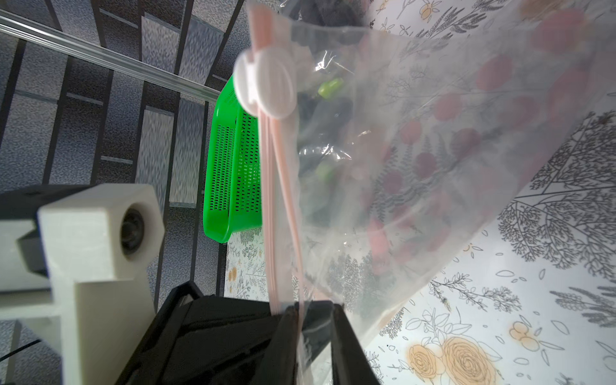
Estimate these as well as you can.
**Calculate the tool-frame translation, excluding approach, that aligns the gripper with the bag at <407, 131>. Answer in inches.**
Right: 3.8in; up: 1.7in.

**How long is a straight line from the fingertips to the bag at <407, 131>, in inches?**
Roughly 7.6in.

